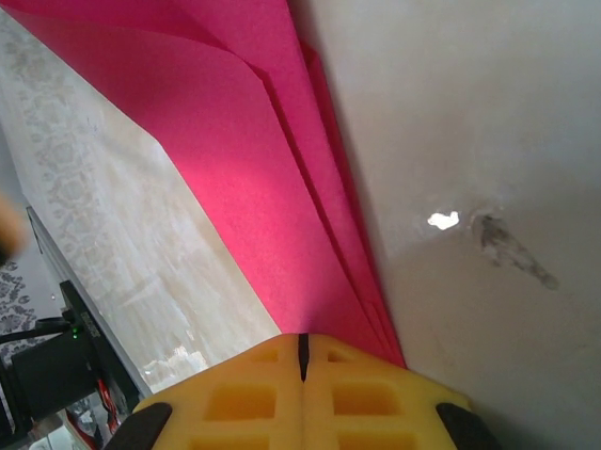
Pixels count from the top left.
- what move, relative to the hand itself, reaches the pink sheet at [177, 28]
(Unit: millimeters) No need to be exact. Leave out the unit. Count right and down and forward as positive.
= [-26, -67, +22]
